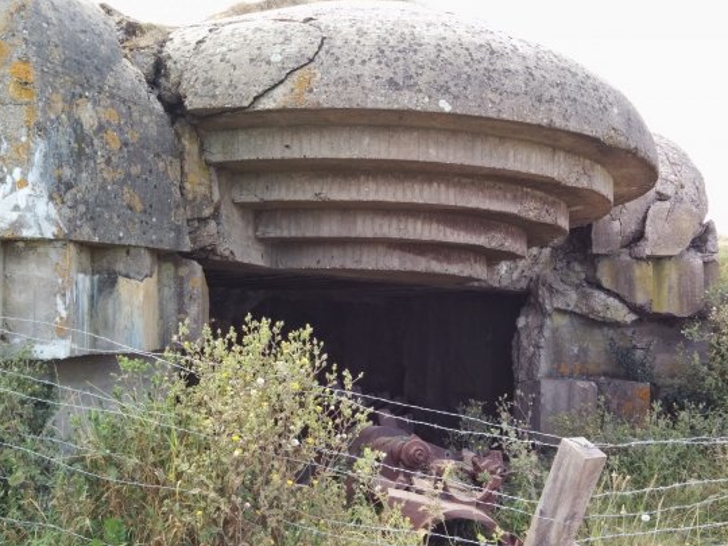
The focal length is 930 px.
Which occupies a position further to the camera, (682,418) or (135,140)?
(682,418)

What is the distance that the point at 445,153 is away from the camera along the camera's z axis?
3705mm

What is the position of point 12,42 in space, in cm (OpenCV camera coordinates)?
(-116, -76, 309)

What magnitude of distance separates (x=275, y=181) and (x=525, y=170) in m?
1.04

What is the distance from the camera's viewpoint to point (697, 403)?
18.3ft

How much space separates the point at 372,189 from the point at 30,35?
144cm

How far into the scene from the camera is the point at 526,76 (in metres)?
3.69

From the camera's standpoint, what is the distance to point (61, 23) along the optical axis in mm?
3274

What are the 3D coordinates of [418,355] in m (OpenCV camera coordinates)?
(0.40, 0.60, 6.76)

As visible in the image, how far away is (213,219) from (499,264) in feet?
6.70

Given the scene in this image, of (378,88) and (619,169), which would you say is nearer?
(378,88)

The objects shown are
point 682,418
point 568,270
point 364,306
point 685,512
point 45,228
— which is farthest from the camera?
point 364,306

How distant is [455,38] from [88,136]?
4.80 feet

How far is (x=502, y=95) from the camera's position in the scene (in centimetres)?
360

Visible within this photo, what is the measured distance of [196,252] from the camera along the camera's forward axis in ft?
12.8

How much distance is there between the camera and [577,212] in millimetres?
4767

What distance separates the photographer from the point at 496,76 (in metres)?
3.62

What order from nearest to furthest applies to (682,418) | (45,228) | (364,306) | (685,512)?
(45,228)
(685,512)
(682,418)
(364,306)

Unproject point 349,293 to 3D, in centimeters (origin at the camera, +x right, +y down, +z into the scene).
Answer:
(-9, 14, 623)

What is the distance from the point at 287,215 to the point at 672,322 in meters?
3.04

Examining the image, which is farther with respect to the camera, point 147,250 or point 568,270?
point 568,270

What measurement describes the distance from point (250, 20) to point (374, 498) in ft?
6.43

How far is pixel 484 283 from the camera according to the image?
16.8 ft
